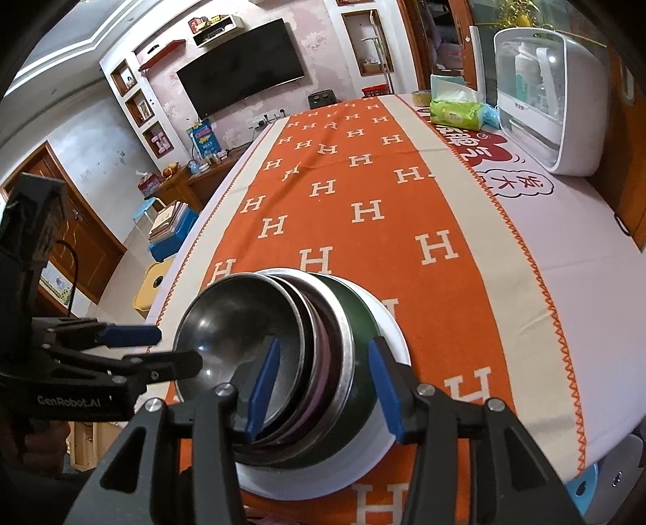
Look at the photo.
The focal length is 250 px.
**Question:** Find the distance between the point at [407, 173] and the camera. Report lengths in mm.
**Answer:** 373

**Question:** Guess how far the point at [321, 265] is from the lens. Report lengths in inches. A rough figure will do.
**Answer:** 12

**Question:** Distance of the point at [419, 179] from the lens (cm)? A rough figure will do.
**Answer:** 35

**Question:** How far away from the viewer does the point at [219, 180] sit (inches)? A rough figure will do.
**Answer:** 80

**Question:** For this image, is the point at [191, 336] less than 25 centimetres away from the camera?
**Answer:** yes

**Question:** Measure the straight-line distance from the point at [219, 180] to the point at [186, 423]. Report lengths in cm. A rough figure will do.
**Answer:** 239

